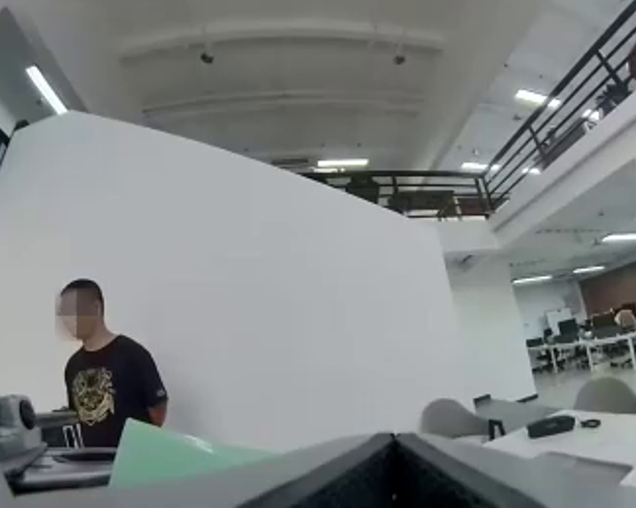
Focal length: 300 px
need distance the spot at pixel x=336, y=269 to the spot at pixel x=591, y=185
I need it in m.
2.630

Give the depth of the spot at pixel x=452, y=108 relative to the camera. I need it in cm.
495.0

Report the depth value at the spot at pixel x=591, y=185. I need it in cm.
210.7

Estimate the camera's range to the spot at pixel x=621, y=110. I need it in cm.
160.7

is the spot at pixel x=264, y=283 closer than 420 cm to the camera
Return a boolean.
True

